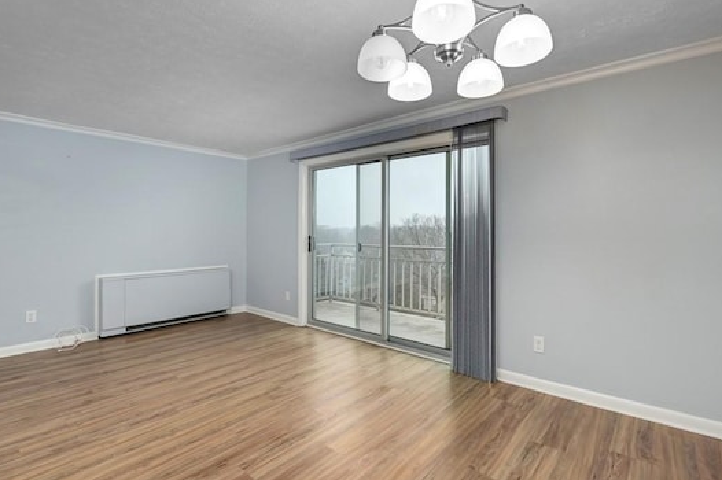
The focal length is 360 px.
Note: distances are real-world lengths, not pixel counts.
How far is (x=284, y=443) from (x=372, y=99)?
2.62 metres

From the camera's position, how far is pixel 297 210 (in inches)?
189

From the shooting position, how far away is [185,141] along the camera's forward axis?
4728mm

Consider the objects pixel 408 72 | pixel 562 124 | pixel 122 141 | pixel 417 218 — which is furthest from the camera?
pixel 122 141

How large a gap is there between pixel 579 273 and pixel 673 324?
600mm

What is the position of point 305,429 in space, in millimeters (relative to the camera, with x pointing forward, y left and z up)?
(2308, 335, -1175)

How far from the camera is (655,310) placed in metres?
2.28

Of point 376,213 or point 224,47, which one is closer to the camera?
point 224,47

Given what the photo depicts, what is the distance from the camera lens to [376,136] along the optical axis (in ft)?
12.2

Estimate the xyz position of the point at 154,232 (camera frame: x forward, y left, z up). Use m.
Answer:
(4.74, 2.59, 0.10)

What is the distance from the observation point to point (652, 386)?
2.29m

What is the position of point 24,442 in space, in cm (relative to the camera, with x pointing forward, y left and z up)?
(226, 195, -117)

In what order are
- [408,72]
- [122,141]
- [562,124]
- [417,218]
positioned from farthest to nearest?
[122,141] > [417,218] > [562,124] > [408,72]

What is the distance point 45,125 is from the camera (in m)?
3.92

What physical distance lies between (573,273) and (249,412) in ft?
8.18

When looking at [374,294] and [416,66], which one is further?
[374,294]

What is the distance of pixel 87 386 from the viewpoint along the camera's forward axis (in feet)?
9.93

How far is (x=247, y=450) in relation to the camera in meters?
2.11

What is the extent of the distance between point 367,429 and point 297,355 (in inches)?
59.4

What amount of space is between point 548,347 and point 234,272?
4.33m

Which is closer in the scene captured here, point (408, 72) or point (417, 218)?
point (408, 72)

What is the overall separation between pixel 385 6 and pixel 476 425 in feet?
8.16

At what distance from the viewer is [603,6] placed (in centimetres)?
174
